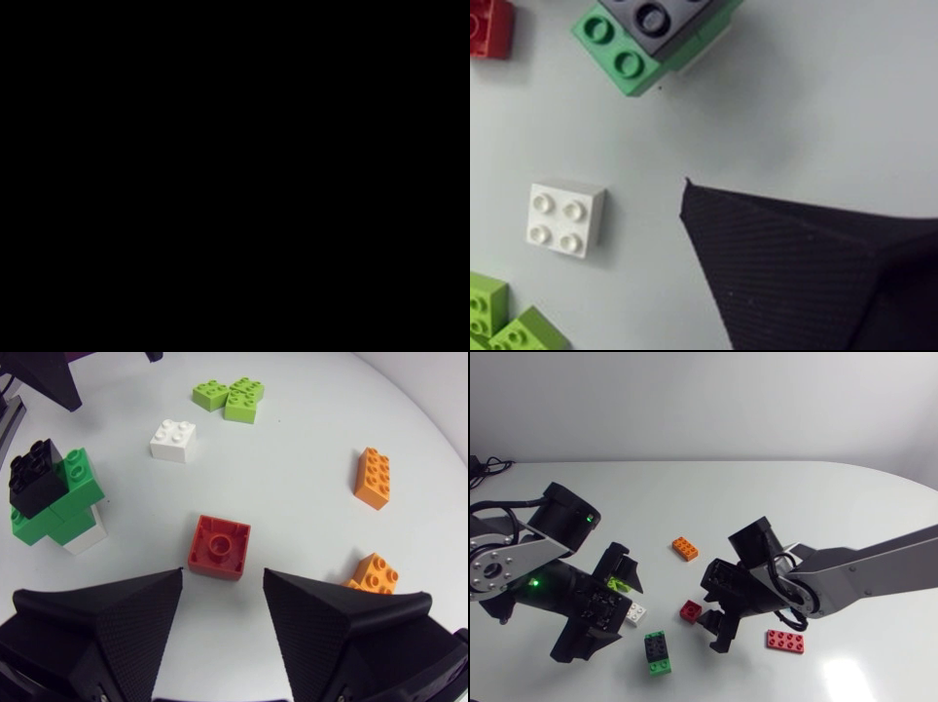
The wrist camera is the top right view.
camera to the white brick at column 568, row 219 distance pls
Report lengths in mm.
About 175 mm.
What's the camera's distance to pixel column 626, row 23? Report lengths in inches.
About 4.1 in.
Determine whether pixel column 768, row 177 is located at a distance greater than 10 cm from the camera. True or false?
True.
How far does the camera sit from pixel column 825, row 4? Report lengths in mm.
About 172 mm.
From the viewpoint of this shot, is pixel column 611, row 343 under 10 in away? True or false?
True.
